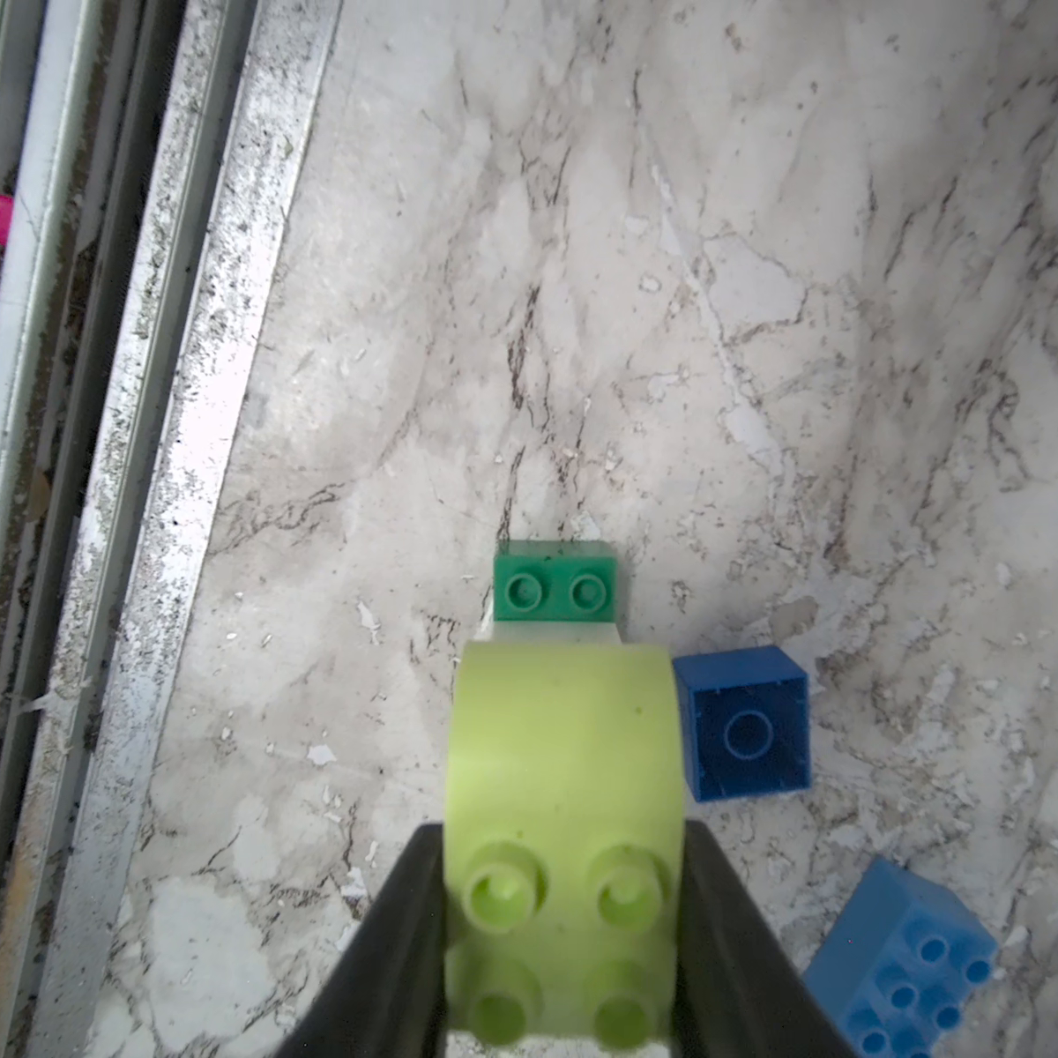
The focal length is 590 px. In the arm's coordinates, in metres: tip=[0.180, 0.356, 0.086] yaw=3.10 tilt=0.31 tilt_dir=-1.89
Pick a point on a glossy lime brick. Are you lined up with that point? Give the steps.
Glossy lime brick: at (564, 733)
Spot straight below the gripper: (548, 863)
Error right in the image ≈ 0.001 m
Error up in the image ≈ 0.026 m
Image right, in the arm's axes = (cos(yaw), sin(yaw)) = (cos(3.10), sin(3.10)) = (-0.999, 0.042)
Image up, in the arm's axes = (-sin(yaw), cos(yaw)) = (-0.042, -0.999)
Move = error right × image right + error up × image up = 0.001 × (-0.999, 0.042) + 0.026 × (-0.042, -0.999) = (-0.002, -0.026) m
New position = tip + move = (0.180, 0.356) + (-0.002, -0.026) = (0.178, 0.330) m
Distance to move = √((-0.002)² + (-0.026)²) = 0.026 m
Lined up (within 0.02 m)? 0.026 ≥ 0.02, so no
